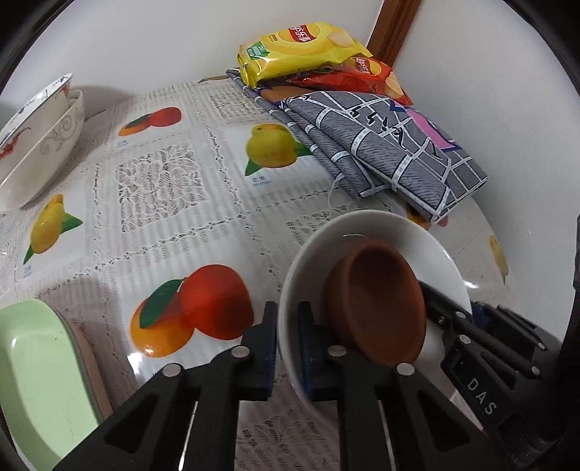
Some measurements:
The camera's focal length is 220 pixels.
<question>how far away is the point at [129, 155] from the camera in this shot</question>
<answer>~17.1 cm</answer>
<question>how far away is the point at [396, 274] from the camera in this shot</question>
<answer>~12.3 cm</answer>
<question>how far away is the point at [244, 288] from the camera in this shot</question>
<answer>~14.3 cm</answer>
